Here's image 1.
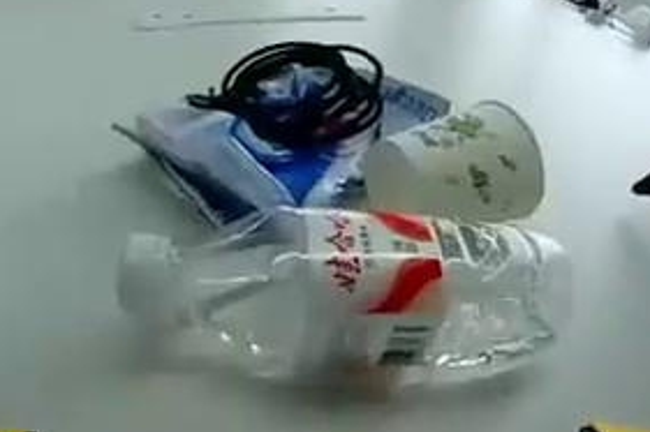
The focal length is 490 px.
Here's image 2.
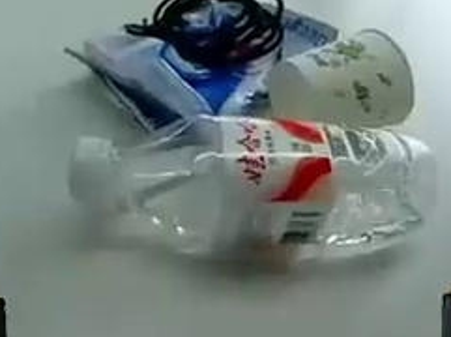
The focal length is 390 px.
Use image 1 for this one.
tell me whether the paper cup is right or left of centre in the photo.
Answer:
right
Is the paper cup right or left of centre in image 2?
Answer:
right
